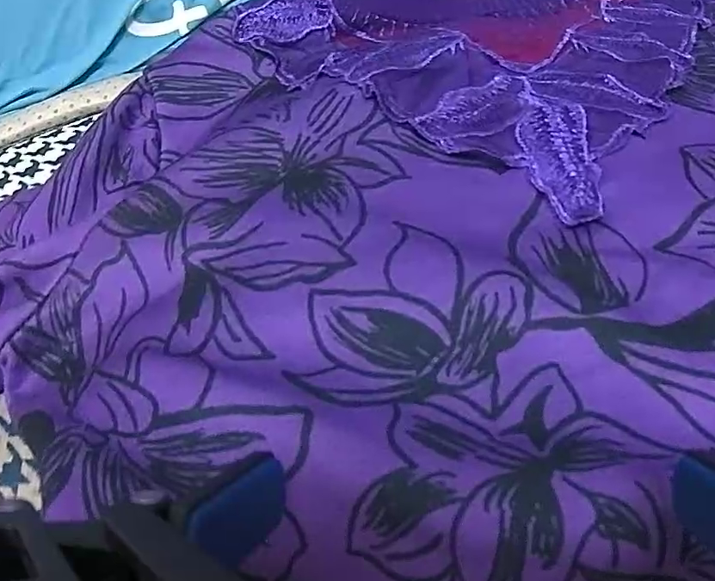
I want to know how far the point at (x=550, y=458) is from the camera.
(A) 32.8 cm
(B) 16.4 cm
B
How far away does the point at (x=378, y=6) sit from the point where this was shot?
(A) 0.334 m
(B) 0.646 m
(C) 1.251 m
A
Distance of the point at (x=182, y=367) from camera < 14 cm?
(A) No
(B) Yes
A
